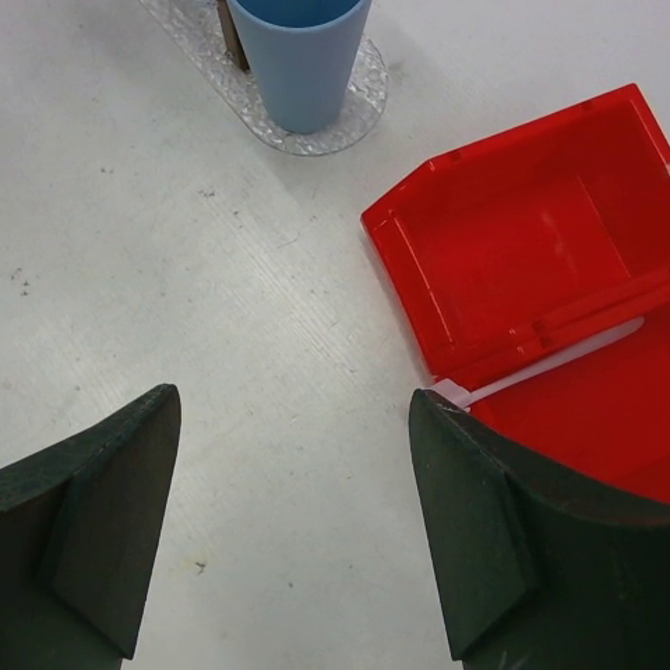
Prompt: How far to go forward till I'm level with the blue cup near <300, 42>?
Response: 0.224m

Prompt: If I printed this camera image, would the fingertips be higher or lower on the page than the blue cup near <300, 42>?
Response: lower

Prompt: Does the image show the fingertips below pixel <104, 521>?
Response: no

